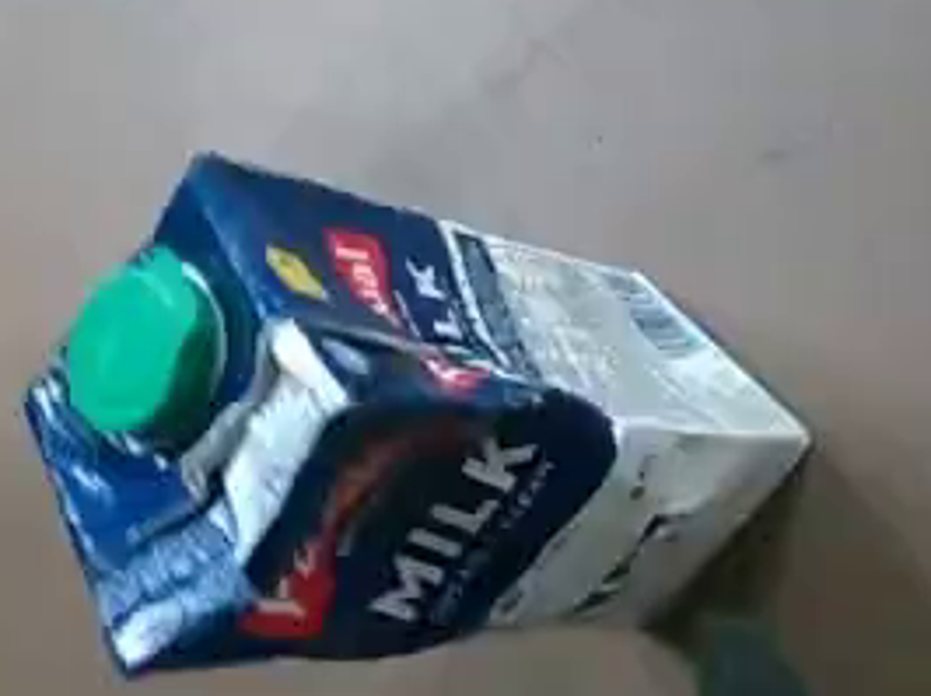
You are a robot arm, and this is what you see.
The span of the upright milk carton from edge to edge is 91 mm.
